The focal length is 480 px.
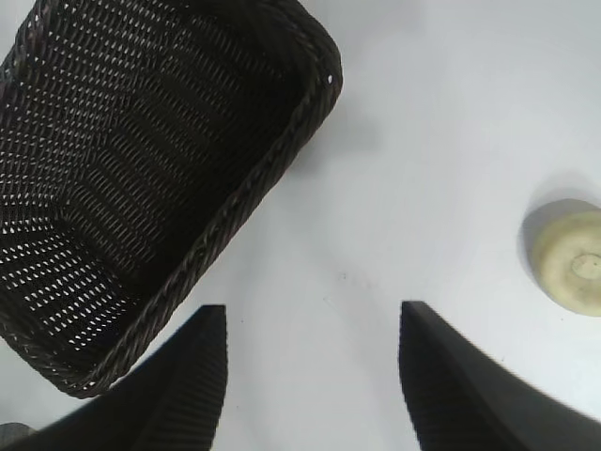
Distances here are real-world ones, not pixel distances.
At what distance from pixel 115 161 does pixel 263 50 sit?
142 mm

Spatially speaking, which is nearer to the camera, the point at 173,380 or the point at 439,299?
the point at 173,380

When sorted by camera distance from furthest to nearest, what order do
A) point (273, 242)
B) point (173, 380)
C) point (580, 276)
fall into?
point (273, 242), point (580, 276), point (173, 380)

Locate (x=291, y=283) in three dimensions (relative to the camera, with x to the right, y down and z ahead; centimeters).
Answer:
(-0.9, 4.9, 34.7)

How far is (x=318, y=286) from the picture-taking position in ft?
1.12

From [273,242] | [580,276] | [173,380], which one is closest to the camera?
[173,380]

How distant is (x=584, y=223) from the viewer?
0.28 meters

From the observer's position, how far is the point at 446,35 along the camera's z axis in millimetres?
322

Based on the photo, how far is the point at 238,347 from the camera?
0.35 metres

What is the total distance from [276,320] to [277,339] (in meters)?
0.01

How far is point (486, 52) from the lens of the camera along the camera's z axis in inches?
12.43

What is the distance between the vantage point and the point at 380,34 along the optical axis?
33.2cm

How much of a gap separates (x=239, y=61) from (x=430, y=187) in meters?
0.16

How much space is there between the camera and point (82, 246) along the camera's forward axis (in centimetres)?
36.7

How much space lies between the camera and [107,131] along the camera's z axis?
36.7 centimetres

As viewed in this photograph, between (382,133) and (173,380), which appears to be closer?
(173,380)

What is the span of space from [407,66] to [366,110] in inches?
1.54

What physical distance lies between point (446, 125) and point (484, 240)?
80 millimetres

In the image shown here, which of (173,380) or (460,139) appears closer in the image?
(173,380)

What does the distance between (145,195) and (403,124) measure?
0.20 m

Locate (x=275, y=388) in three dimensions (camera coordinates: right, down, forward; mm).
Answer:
(-20, 125, 349)

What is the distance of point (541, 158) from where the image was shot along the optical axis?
1.011ft

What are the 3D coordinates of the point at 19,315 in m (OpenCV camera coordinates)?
(-0.181, 0.064, 0.309)
